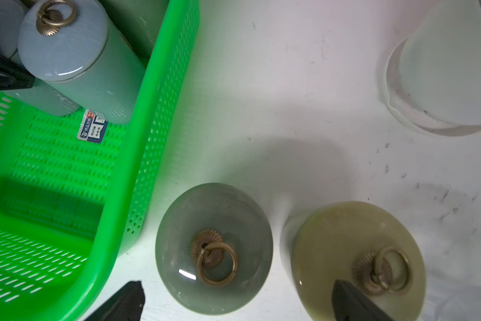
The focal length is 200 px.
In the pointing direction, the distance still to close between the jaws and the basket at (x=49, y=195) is 0.138m.
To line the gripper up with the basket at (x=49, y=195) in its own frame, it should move 0.223m left and 0.036m down.
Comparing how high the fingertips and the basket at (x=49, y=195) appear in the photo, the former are lower.
